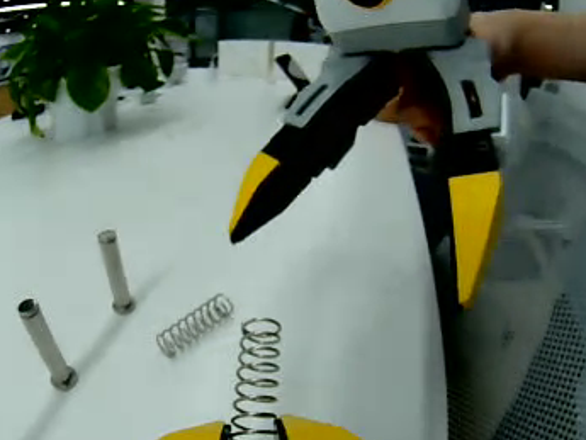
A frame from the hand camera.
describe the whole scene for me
A white table holds two upright metal pins and a coil spring lying on its side, with another spring at the bottom edge by the yellow-tipped gripper. A second gripper with black and yellow fingers comes in from the upper right, with a person's hand or arm beside it. A potted plant sits at the back left, and a perforated grey surface is visible at the lower right.
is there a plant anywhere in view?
Yes, there's a leafy green plant in a white pot at the upper left.
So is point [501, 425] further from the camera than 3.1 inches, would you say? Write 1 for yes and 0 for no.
1
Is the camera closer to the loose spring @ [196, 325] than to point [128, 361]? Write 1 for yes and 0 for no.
0
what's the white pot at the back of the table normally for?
It's normally used to hold a growing plant and its soil.
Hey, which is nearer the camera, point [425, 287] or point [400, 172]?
point [425, 287]
